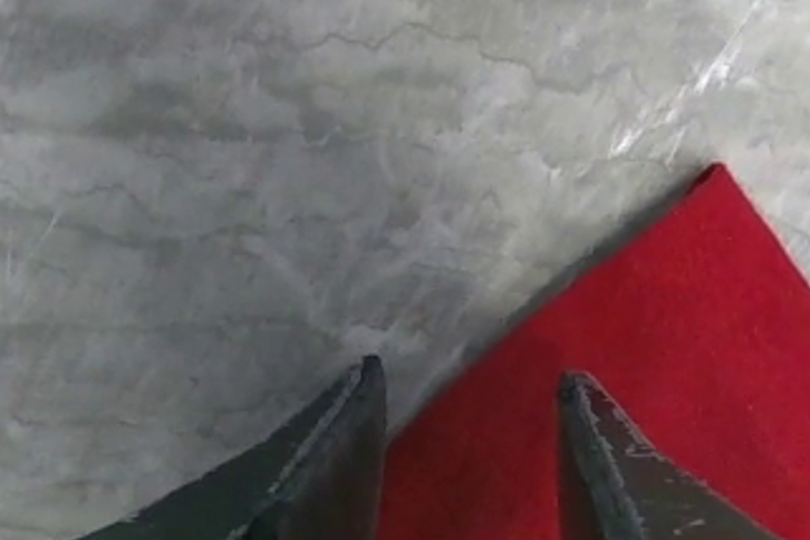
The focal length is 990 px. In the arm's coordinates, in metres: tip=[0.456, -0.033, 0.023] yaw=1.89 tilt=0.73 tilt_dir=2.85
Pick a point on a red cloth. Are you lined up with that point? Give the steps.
Red cloth: pixel (697, 326)
Spot straight below the gripper: (441, 365)
Gap right in the image ≈ 0.043 m
Gap up in the image ≈ 0.004 m
Image right, in the arm's axes = (cos(yaw), sin(yaw)) = (cos(1.89), sin(1.89)) = (-0.314, 0.949)
Image up, in the arm's axes = (-sin(yaw), cos(yaw)) = (-0.949, -0.314)
Move = gap right × image right + gap up × image up = 0.043 × (-0.314, 0.949) + 0.004 × (-0.949, -0.314) = (-0.017, 0.040) m
New position = tip + move = (0.456, -0.033) + (-0.017, 0.040) = (0.439, 0.007) m
Distance to move = √((-0.017)² + 0.040²) = 0.043 m
Lined up (within 0.02 m)? 0.043 ≥ 0.02, so no
